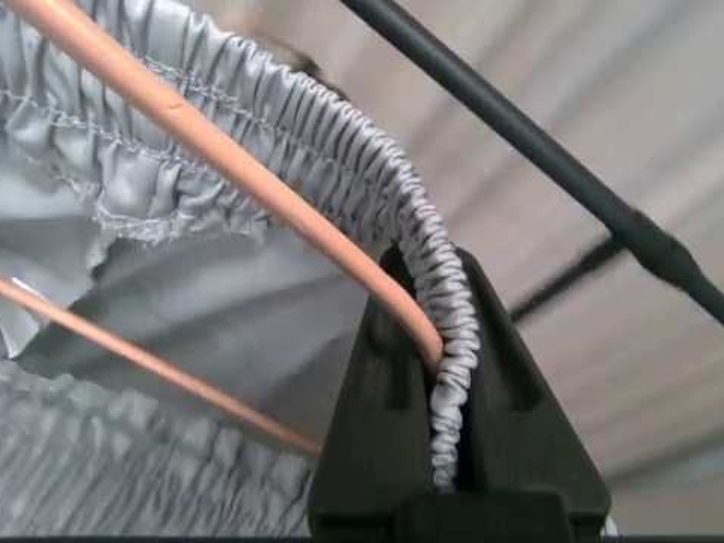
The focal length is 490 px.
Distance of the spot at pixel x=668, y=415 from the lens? 143.0 centimetres
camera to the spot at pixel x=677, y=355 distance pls 129.2 centimetres
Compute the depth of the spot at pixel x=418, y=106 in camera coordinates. 105.2 centimetres
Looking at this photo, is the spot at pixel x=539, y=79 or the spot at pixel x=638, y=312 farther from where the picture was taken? The spot at pixel x=638, y=312
